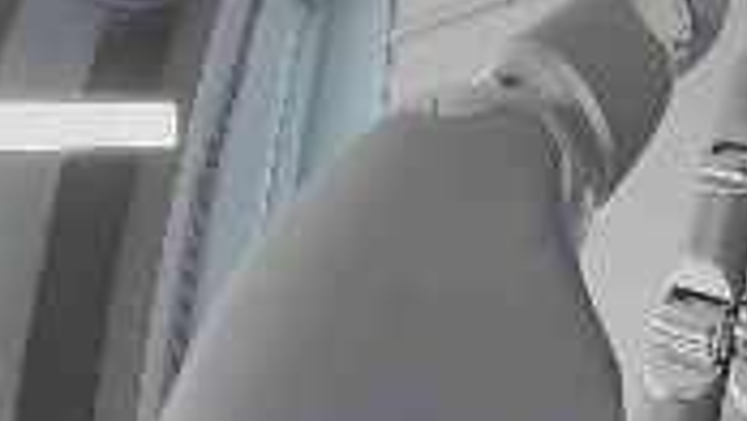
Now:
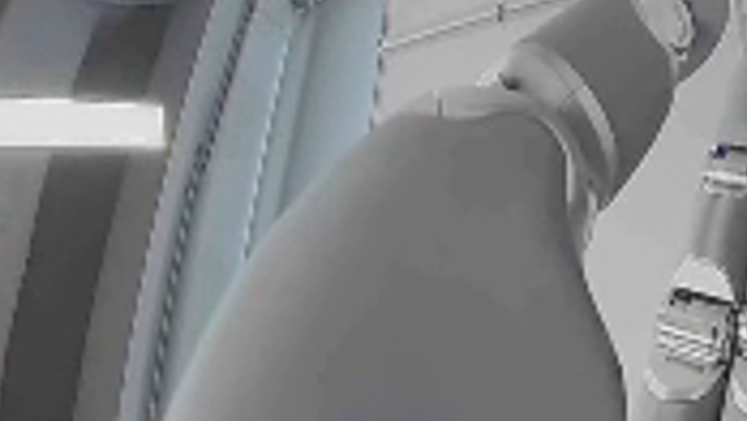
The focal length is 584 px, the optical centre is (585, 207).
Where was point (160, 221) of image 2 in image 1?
[174, 221]
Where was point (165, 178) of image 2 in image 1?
[178, 177]
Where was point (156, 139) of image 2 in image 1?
[168, 139]
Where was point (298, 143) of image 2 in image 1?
[309, 137]
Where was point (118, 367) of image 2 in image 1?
[137, 366]
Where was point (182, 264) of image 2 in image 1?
[198, 261]
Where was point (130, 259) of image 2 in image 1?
[146, 259]
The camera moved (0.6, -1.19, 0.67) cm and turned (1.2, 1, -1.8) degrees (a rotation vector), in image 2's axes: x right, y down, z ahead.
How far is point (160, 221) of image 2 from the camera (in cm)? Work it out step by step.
Same point in image 1: (174, 221)
Lens distortion: too large to triangulate
Depth by eye ≈ 138.7 cm
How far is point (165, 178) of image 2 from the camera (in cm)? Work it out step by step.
Same point in image 1: (178, 177)
Lens distortion: too large to triangulate
Depth by eye ≈ 141.5 cm
